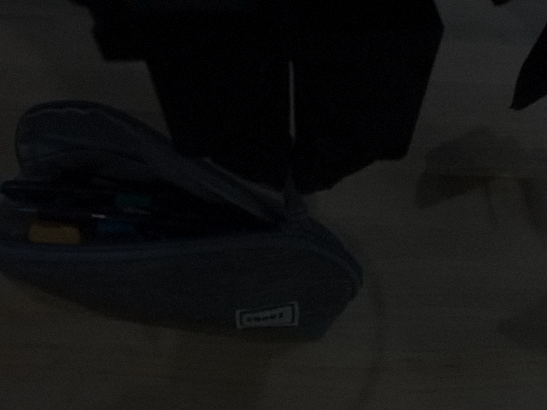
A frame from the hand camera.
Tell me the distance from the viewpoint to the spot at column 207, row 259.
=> 22.0 cm
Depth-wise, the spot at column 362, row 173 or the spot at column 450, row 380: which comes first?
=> the spot at column 450, row 380
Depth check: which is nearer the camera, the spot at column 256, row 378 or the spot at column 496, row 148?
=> the spot at column 256, row 378
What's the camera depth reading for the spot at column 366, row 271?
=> 30.0 cm
